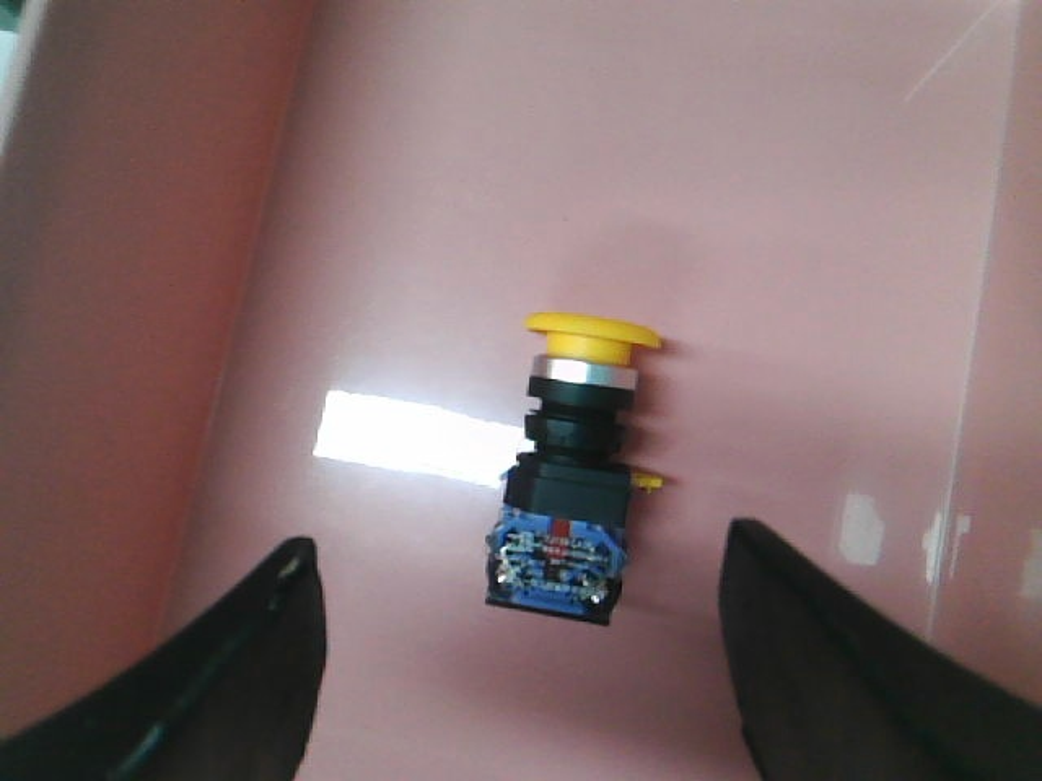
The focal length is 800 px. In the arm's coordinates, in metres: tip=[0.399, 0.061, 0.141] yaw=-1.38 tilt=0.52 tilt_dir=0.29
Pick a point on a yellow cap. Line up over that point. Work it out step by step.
Yellow cap: pixel (583, 337)
Going straight down, the gripper lands at: (555, 551)
Offset right in the picture ≈ 0.009 m
Offset up in the picture ≈ 0.055 m
Picture right, in the arm's axes = (cos(yaw), sin(yaw)) = (cos(-1.38), sin(-1.38)) = (0.190, -0.982)
Picture up, in the arm's axes = (-sin(yaw), cos(yaw)) = (0.982, 0.190)
Move = offset right · picture right + offset up · picture up = 0.009 · (0.190, -0.982) + 0.055 · (0.982, 0.190) = (0.056, 0.002) m
Target = tip + move = (0.399, 0.061) + (0.056, 0.002) = (0.455, 0.063) m
Length of the move = √(0.056² + 0.002²) = 0.056 m
Lined up before the move (within 0.02 m)? 0.056 ≥ 0.02, so no
